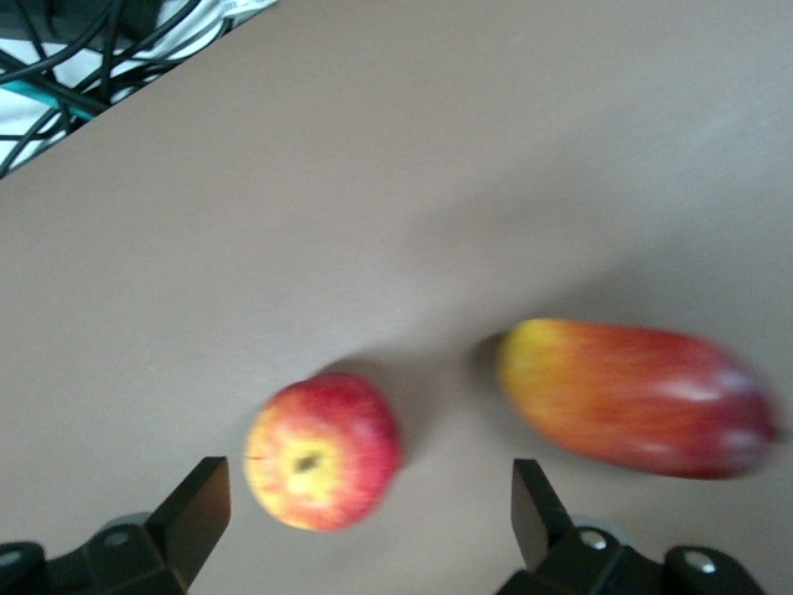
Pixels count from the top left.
**Question:** I want to know how far the apple located at (326, 453) is from the red-orange mango located at (637, 397).
A) 65 millimeters B) 272 millimeters C) 557 millimeters D) 133 millimeters
**Answer:** D)

**Question:** how wide would u say the apple located at (326, 453) is
A) 40 millimeters B) 23 millimeters C) 70 millimeters
**Answer:** C)

